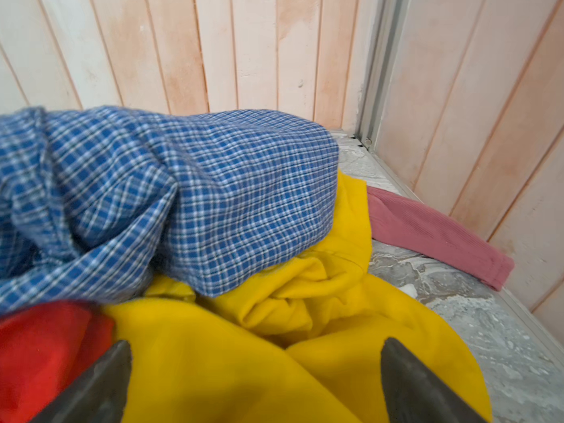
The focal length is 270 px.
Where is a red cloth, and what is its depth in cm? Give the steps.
Location: (406, 222)
Opposite edges: (428, 256), (445, 215)
Size in pixels = √((445 - 428)² + (256 - 215)²) = 44 px
True size ≈ 4.4 cm
Depth = focal length × true size / size in pixels = 270 × 4.4 / 44 = 27.0 cm
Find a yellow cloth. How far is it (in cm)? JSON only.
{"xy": [221, 387], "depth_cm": 11.3}
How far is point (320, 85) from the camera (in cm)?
46.0
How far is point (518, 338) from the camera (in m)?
0.197
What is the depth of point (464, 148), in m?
0.320
